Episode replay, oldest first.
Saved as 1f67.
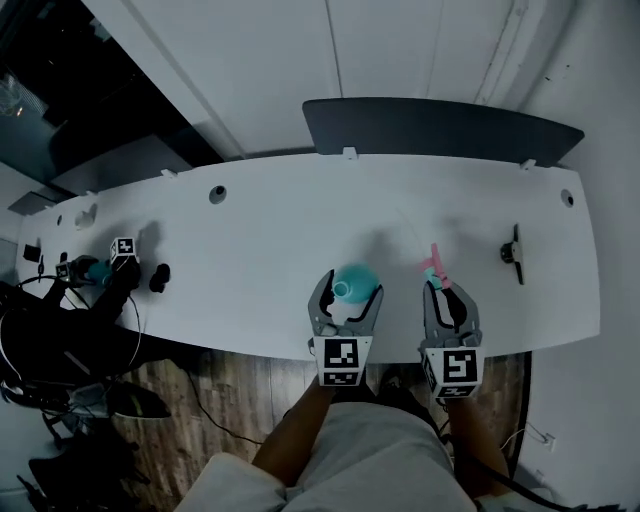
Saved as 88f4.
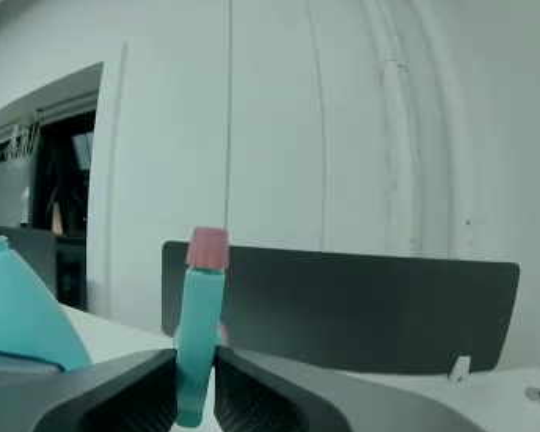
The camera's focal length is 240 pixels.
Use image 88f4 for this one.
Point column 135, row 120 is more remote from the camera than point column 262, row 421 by 0.68 m.
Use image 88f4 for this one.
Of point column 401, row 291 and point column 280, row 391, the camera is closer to point column 280, row 391.
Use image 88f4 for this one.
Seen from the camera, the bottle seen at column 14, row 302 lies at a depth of 0.08 m.
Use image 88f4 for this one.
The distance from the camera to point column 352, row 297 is 0.45 m.
